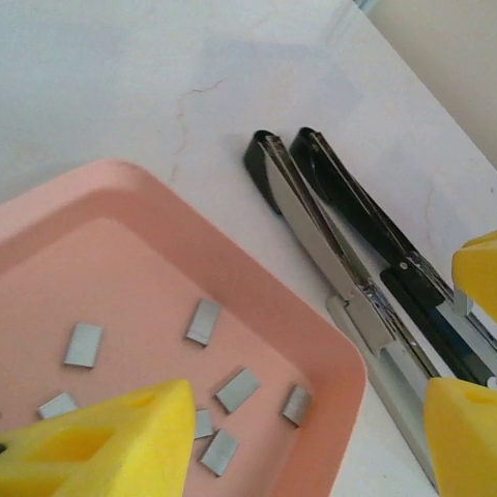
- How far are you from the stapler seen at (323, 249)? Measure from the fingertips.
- 19.4 cm
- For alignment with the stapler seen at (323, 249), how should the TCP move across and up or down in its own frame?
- right by 1.1 cm; down by 5.2 cm
